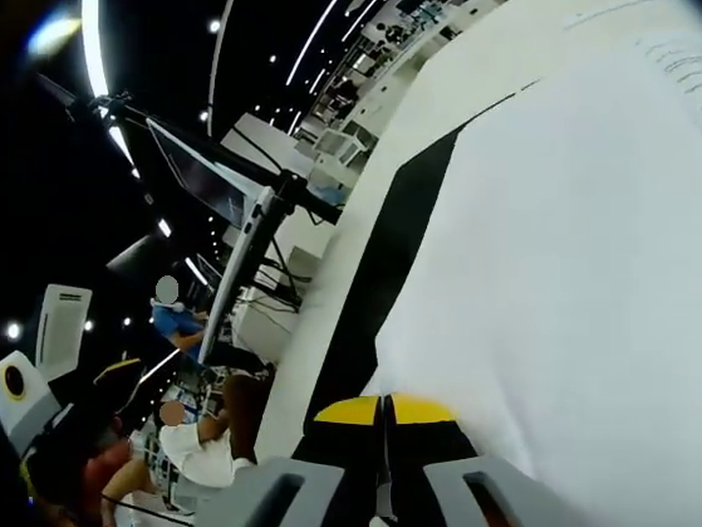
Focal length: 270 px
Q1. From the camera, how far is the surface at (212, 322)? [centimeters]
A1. 32.3 cm

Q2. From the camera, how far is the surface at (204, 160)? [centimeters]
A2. 31.3 cm

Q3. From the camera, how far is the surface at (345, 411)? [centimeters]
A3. 8.6 cm

